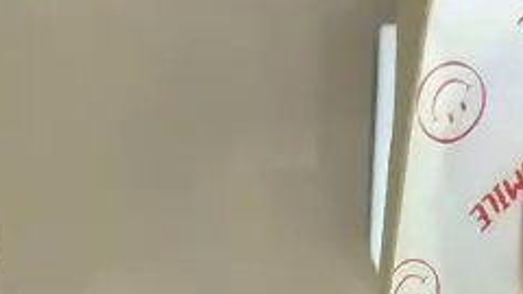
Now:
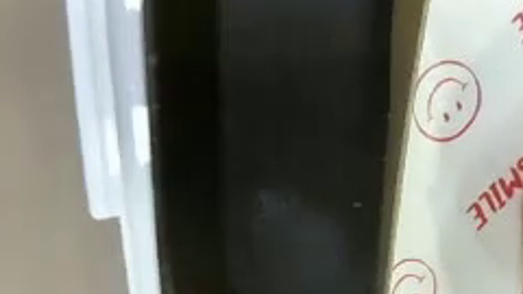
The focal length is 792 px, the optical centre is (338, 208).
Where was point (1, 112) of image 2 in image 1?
out of view
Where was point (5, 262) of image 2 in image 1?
out of view
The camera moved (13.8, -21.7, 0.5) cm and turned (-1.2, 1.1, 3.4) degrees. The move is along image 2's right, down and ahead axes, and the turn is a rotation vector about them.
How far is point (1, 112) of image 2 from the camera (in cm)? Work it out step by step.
Same point in image 1: out of view, so can't triangulate
Estimated depth ≈ 41.0 cm
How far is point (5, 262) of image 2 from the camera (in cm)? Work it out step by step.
Same point in image 1: out of view, so can't triangulate
Estimated depth ≈ 44.0 cm
